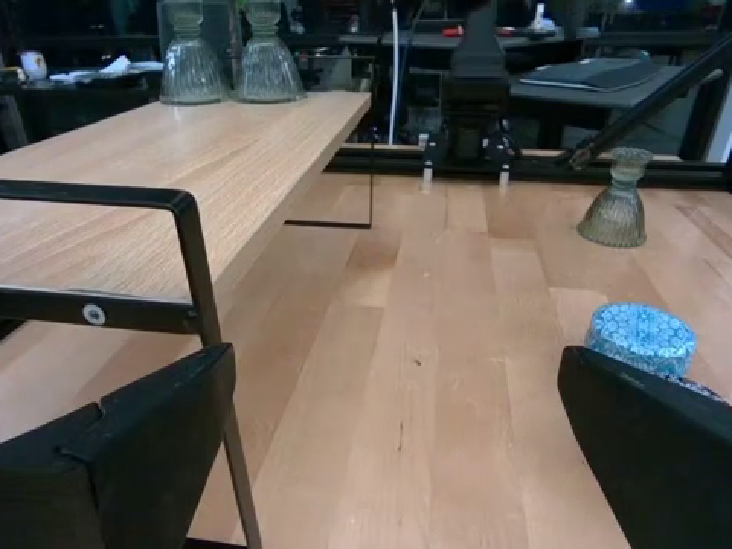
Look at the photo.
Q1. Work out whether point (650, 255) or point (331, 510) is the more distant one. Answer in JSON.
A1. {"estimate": "point (650, 255)"}

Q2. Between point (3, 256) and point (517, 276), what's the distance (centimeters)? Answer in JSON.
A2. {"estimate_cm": 41.7}

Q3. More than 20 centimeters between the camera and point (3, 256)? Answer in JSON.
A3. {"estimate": false}

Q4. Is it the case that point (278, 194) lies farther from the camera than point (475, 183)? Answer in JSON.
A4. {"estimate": false}

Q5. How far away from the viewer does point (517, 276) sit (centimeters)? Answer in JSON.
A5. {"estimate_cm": 47.8}

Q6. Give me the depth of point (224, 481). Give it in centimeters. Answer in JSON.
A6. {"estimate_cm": 27.1}

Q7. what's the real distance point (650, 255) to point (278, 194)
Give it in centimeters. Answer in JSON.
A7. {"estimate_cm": 43.9}

